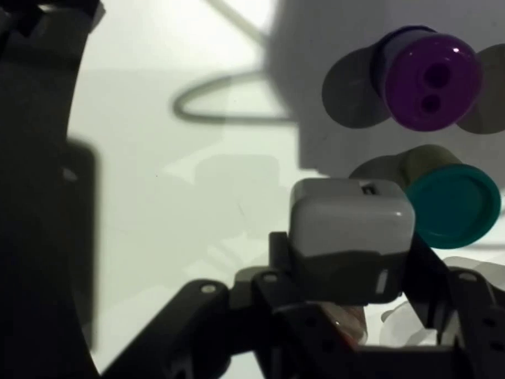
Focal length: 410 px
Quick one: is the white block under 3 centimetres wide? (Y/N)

N.

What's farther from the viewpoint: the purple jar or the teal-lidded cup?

The teal-lidded cup.

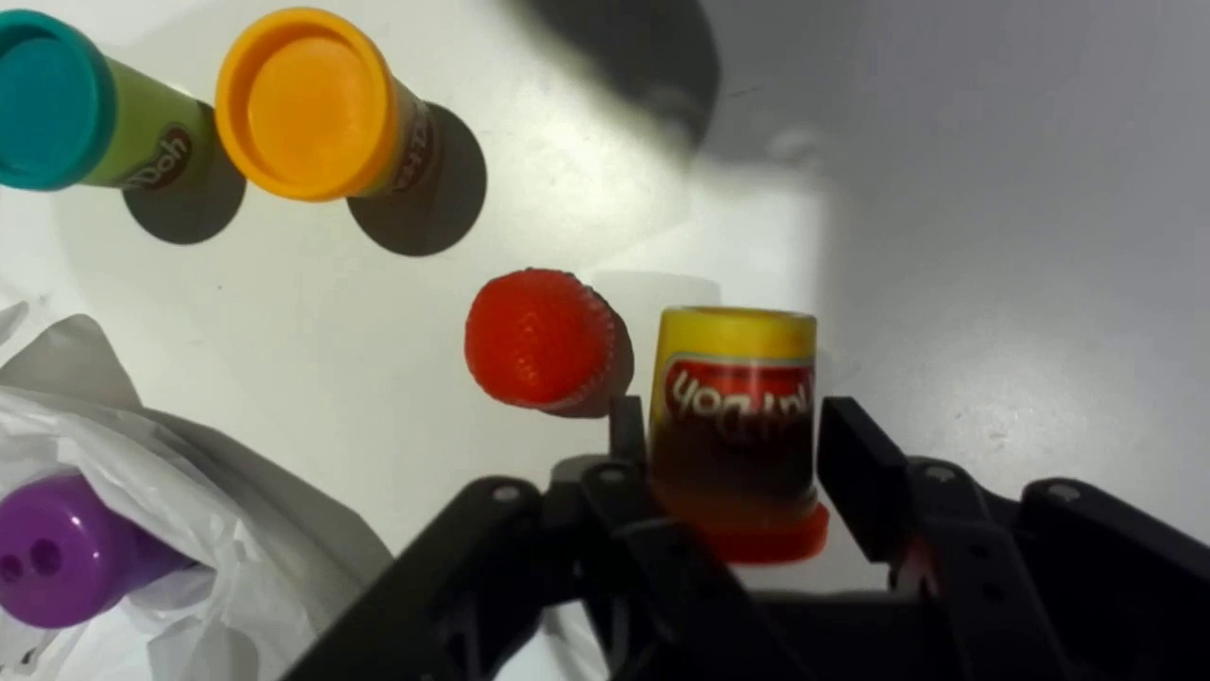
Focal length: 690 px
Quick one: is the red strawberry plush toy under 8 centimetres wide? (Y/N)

Y.

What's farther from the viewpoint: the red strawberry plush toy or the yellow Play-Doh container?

The red strawberry plush toy.

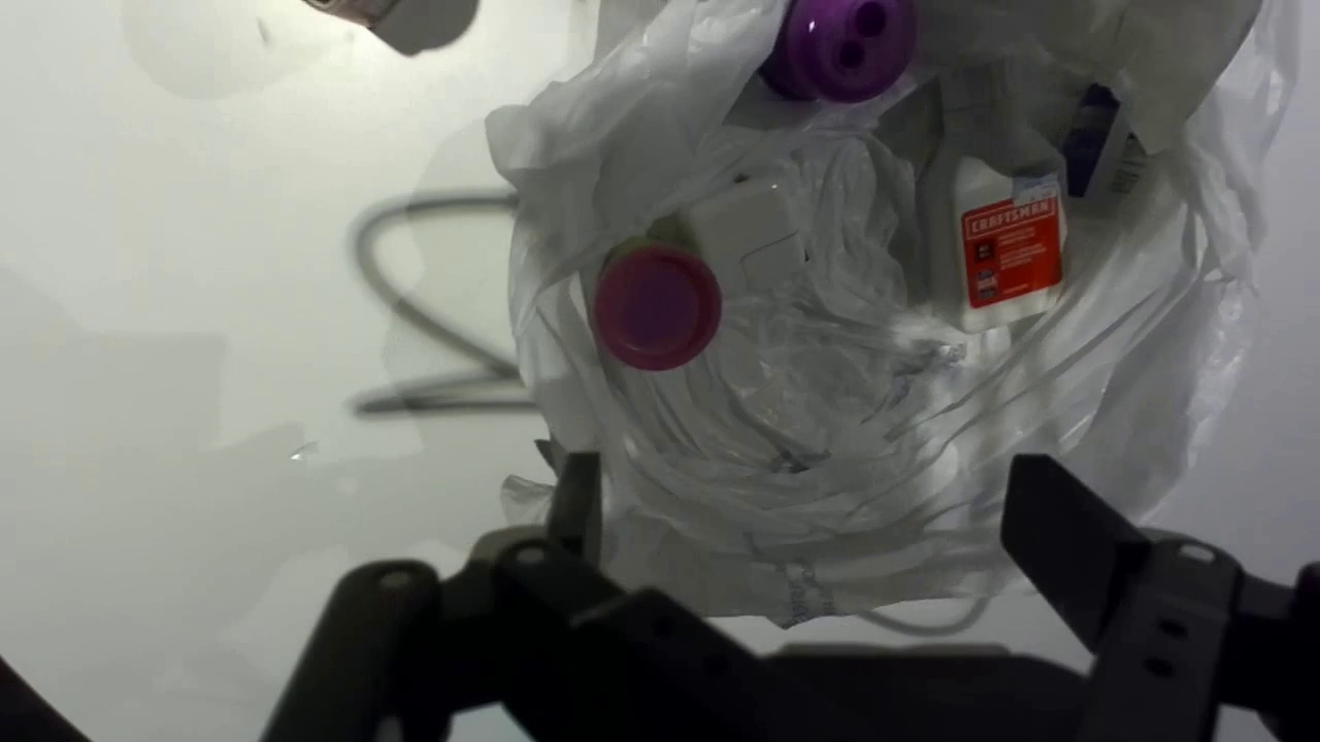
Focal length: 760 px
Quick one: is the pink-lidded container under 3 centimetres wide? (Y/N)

N.

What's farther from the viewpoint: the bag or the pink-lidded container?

The bag.

